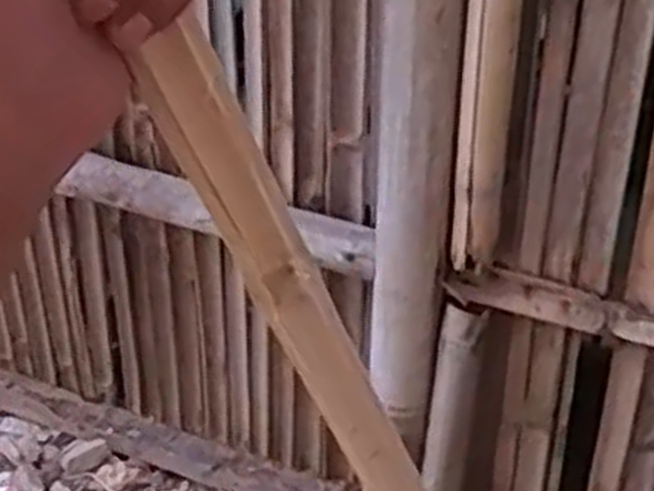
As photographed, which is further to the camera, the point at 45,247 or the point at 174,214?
the point at 45,247

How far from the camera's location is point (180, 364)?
146.7 cm

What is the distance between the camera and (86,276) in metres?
1.482

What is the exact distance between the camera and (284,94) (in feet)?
3.815

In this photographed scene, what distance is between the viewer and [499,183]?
1053 mm

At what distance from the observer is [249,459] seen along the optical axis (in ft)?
4.826

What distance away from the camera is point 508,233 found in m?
1.111

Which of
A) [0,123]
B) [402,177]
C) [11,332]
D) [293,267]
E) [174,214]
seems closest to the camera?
[0,123]

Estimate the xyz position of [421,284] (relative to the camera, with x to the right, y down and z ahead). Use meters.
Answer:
(0.105, 0.044, 1.141)

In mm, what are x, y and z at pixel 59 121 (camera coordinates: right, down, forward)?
(-80, -37, 300)

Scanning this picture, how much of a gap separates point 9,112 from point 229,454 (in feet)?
4.083

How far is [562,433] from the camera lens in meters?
1.217

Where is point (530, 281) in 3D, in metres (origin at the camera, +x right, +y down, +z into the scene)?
(0.222, 0.040, 1.119)

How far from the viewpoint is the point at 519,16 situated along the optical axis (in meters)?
0.980

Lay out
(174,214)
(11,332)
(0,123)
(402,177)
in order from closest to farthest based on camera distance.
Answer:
(0,123)
(402,177)
(174,214)
(11,332)

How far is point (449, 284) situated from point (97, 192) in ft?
1.542

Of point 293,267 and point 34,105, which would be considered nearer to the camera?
point 34,105

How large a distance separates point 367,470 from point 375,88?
67.2 cm

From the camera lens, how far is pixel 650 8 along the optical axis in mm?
957

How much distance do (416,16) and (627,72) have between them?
210 millimetres

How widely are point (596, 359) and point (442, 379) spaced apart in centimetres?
17.3

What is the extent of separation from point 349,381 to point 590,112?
2.101 ft

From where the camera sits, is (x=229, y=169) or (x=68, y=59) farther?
(x=229, y=169)
